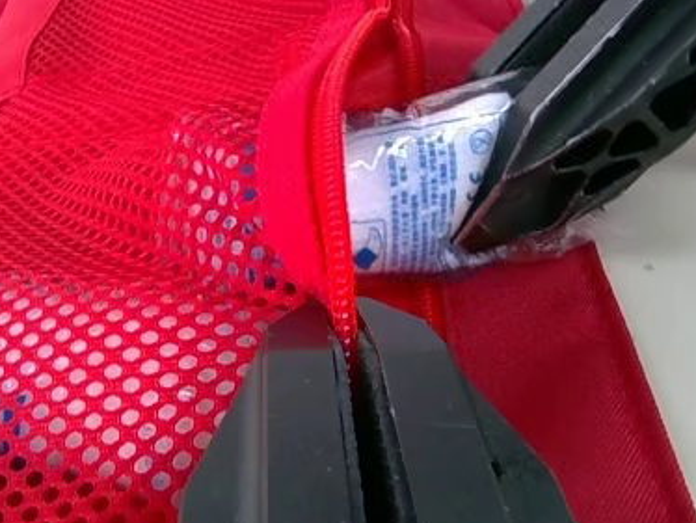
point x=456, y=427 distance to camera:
6.9 cm
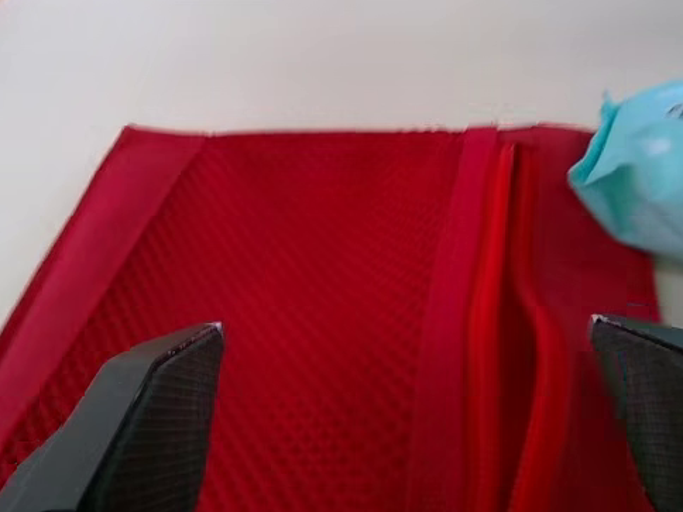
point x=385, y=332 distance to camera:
14.3 cm
